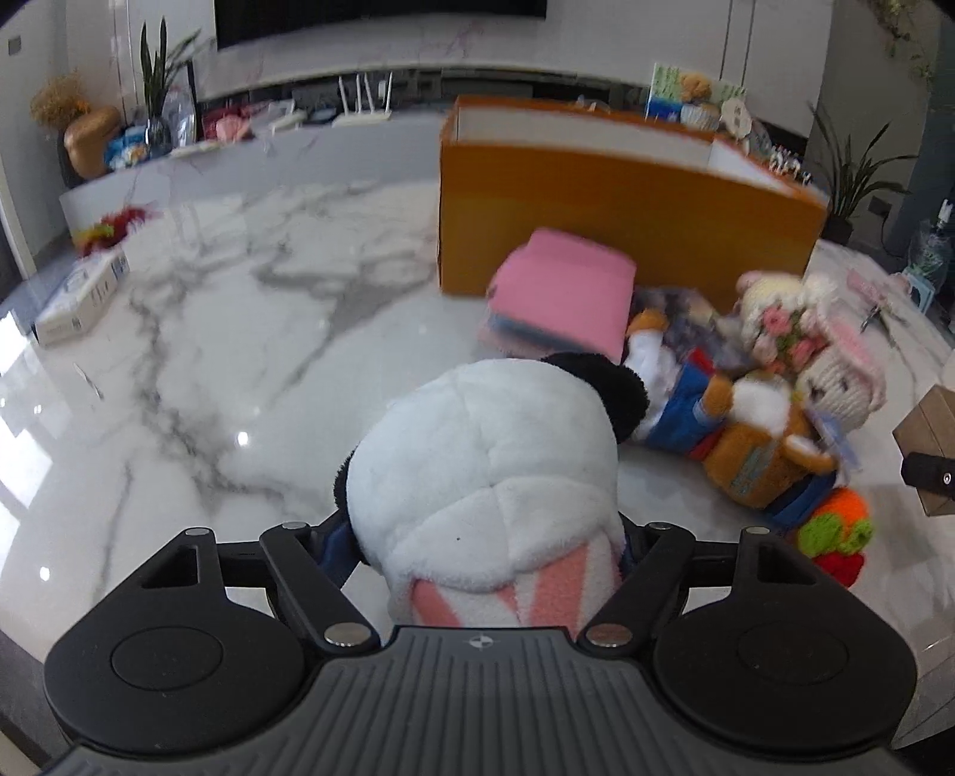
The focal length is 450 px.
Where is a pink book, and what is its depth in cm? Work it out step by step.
Position in the image: (564, 293)
Opposite edges: (496, 270), (630, 309)
Apparent size = √((630 - 496)² + (309 - 270)²) = 140 px
True size ≈ 7.8 cm
Depth = focal length × true size / apparent size = 450 × 7.8 / 140 = 25.1 cm
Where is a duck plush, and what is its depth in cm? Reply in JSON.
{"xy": [675, 382], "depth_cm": 19.1}
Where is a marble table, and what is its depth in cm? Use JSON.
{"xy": [239, 359], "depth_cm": 26.7}
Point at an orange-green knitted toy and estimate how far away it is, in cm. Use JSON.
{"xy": [836, 526], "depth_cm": 14.6}
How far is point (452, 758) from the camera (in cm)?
3.8
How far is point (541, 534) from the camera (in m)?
0.08
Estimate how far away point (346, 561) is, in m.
0.11
